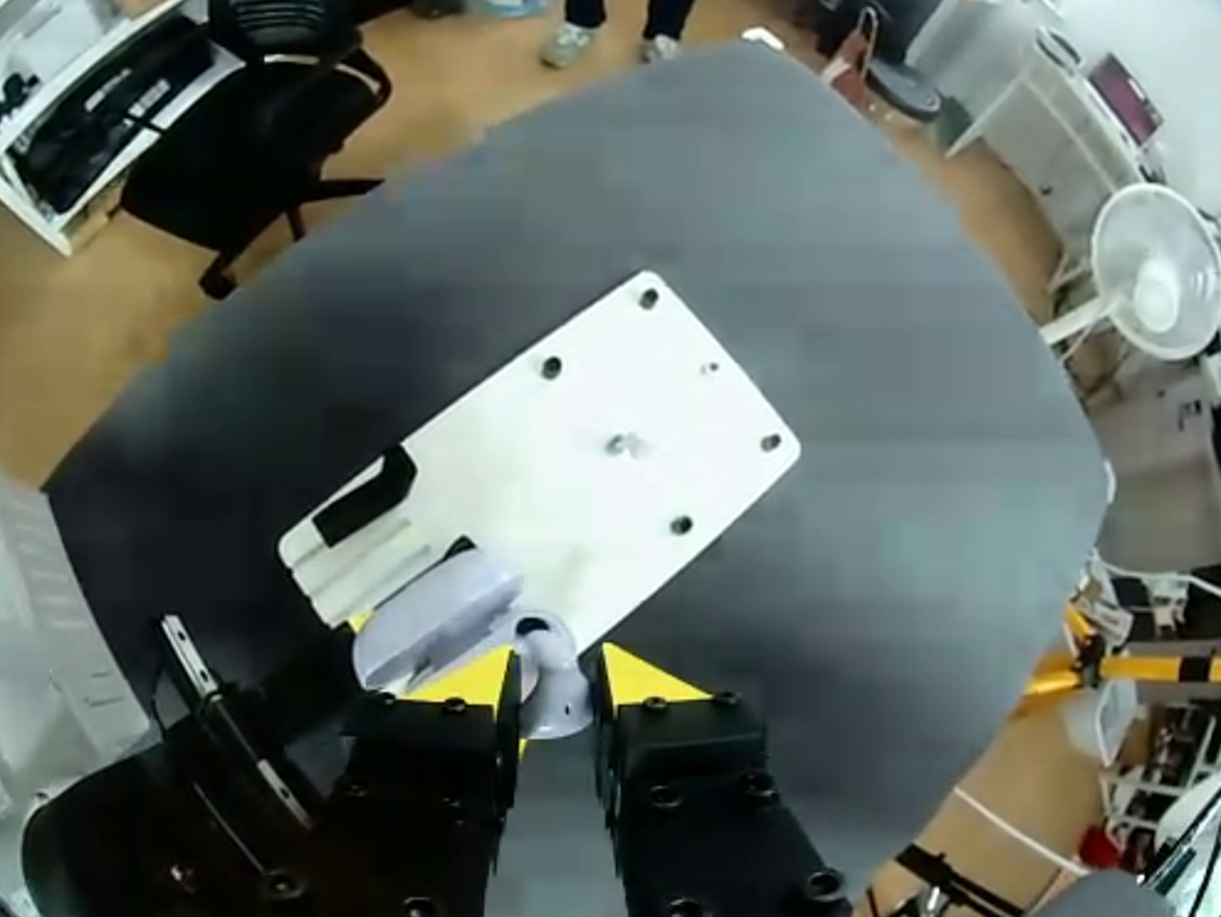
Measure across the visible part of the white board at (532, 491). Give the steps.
True size: about 15.9 cm
Endpoints: (462, 396), (624, 615)
Size in pixels = sqrt((624 - 462)^2 + (615 - 396)^2) = 272 px
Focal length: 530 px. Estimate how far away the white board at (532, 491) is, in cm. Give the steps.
Distance from the camera = focal length * true size / size in pixels = 530 * 15.9 / 272 = 31.0 cm
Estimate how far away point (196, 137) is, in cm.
71.9
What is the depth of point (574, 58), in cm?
133.3
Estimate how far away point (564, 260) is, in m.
0.34
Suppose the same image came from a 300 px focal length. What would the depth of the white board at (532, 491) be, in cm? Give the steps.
Distance from the camera = focal length * true size / size in pixels = 300 * 15.9 / 272 = 17.5 cm
